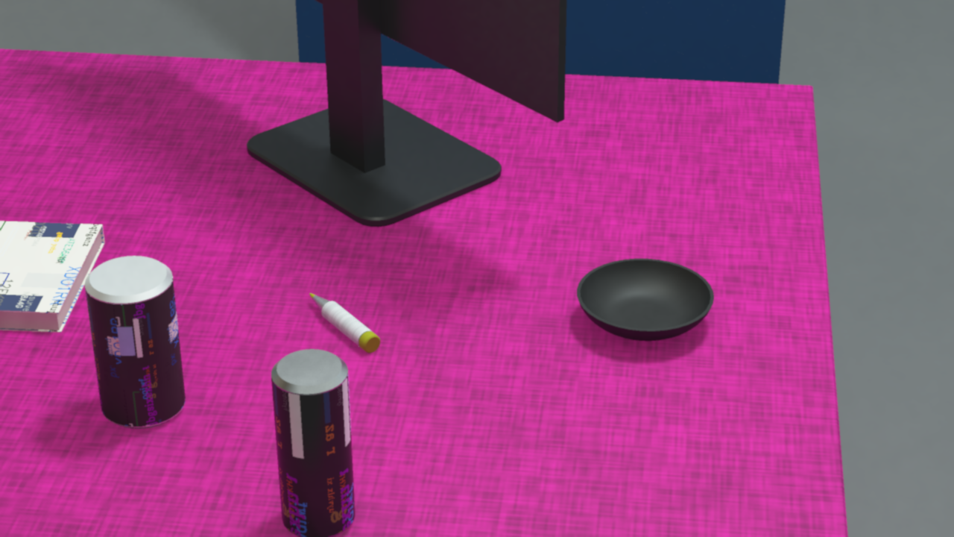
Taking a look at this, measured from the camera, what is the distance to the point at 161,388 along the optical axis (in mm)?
1447

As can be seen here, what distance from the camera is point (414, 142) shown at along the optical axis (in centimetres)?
185.1

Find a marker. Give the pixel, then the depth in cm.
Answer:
(347, 324), 156.2 cm

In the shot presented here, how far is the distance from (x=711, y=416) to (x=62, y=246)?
59.8 centimetres

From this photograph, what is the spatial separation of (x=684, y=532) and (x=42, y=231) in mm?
673

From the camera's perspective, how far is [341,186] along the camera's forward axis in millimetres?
1775

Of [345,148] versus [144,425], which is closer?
[144,425]

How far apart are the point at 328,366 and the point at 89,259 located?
17.66 inches

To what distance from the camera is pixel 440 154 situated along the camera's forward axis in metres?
1.831

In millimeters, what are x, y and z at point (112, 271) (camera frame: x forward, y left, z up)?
(1430, 278, -2)

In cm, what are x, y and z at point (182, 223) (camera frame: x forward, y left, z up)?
(173.8, 27.3, 4.2)

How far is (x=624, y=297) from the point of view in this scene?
161.3cm

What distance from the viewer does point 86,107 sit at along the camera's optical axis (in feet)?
6.379

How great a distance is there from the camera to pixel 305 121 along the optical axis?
74.52 inches

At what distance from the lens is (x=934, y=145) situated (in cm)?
320.3

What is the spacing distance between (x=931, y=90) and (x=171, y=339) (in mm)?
2243

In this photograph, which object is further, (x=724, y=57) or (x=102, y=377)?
(x=724, y=57)

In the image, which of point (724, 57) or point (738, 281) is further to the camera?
point (724, 57)
